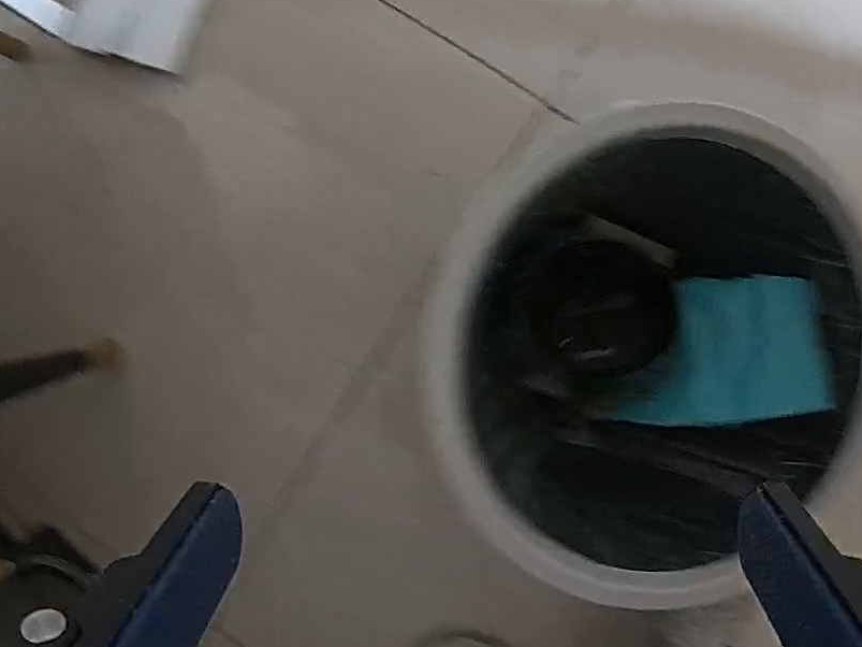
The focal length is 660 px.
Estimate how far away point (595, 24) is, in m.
0.556
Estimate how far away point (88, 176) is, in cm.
54.1
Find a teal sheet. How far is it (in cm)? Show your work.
Location: (748, 350)
Endpoints: (709, 279), (716, 427)
Size in pixels = √((716 - 709)² + (427 - 279)²) = 148 px
Actual size ≈ 8.8 cm
Distance from the camera = focal length × actual size / size in pixels = 660 × 8.8 / 148 = 39.2 cm
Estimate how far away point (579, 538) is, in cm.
33.3
